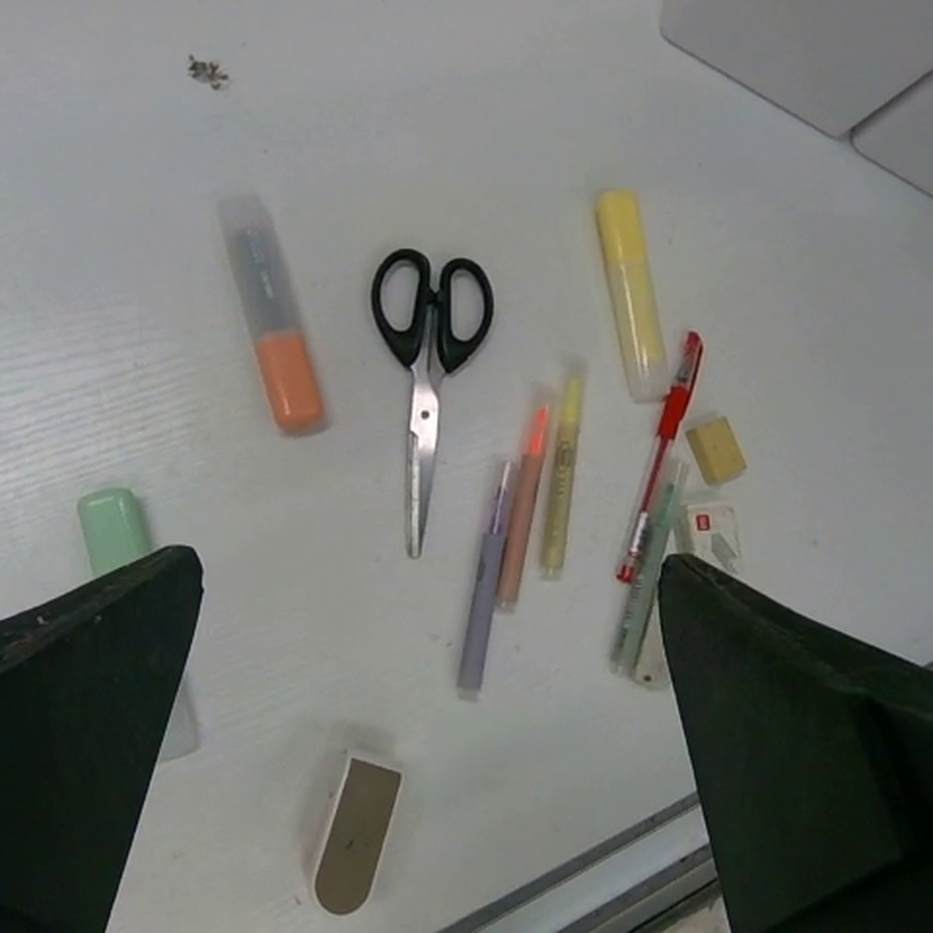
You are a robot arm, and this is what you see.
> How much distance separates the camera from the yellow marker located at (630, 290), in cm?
41.6 centimetres.
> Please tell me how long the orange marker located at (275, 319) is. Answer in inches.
5.0 inches.
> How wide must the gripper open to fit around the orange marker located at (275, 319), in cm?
2.5 centimetres.
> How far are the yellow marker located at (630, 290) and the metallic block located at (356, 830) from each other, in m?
0.303 metres.
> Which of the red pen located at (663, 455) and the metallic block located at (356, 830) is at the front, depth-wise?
The metallic block.
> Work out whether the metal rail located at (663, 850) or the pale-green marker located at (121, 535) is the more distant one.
The metal rail.
